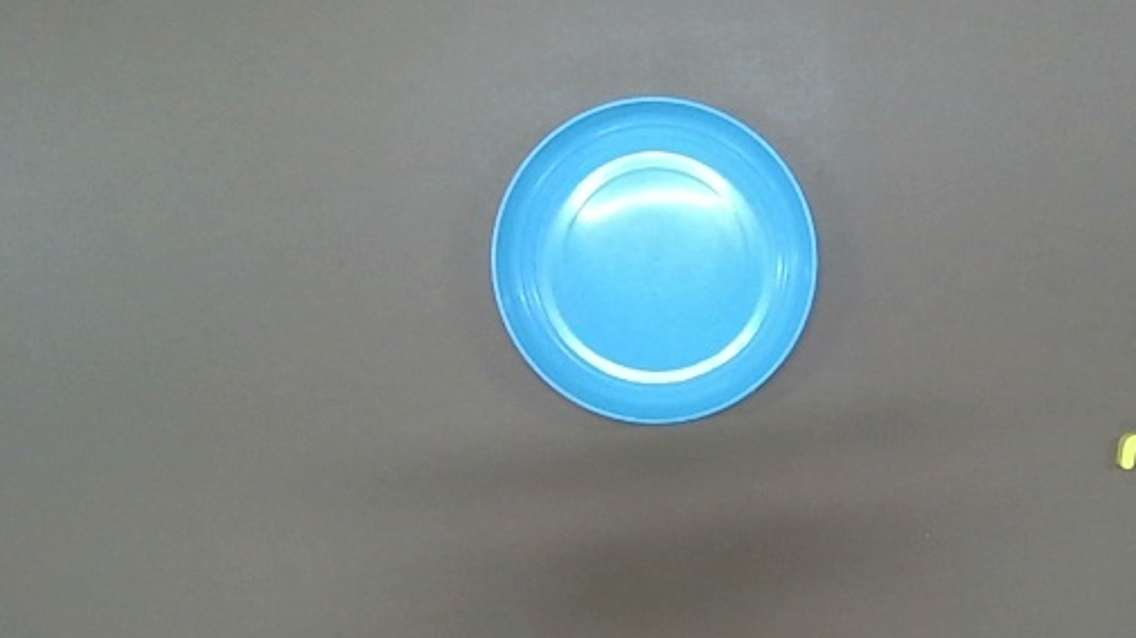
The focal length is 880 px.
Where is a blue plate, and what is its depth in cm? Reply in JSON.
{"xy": [652, 255], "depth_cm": 54.6}
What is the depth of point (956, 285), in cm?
55.9
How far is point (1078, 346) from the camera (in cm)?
56.5
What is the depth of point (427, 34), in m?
0.533
